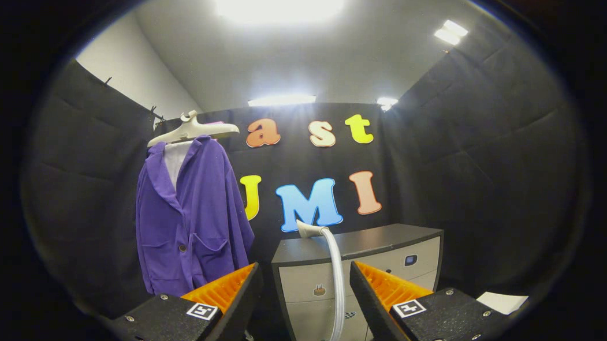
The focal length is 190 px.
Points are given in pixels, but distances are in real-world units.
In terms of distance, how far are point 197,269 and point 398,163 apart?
1210 mm

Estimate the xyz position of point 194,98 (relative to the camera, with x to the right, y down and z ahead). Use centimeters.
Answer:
(-198.0, -155.5, 284.7)

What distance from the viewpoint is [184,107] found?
8.269 ft

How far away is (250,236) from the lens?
52.7 cm

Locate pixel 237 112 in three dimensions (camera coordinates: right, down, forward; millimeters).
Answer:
(-489, -503, 1288)

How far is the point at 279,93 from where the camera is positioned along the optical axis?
10.161ft

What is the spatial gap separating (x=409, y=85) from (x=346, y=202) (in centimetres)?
301.7

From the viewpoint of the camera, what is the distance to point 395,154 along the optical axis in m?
1.154

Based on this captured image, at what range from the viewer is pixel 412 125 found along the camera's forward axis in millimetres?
1018

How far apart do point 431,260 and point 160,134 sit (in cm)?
177.6

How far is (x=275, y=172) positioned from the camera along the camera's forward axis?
1126 mm

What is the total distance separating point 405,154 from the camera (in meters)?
1.091

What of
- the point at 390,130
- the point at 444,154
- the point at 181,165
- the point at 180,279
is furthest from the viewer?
the point at 390,130

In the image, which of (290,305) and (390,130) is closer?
(290,305)

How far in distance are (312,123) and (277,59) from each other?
1760mm

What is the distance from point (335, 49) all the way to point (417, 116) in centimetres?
186.0

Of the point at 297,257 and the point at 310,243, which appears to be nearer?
the point at 297,257

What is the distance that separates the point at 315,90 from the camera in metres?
3.034

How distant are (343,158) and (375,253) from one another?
844 millimetres

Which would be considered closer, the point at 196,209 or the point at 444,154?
the point at 196,209

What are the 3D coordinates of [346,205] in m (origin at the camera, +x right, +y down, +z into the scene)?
(0.252, 0.232, 1.061)

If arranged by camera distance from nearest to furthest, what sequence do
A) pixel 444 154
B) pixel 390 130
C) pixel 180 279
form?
pixel 180 279 → pixel 444 154 → pixel 390 130

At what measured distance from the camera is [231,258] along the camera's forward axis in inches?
17.22
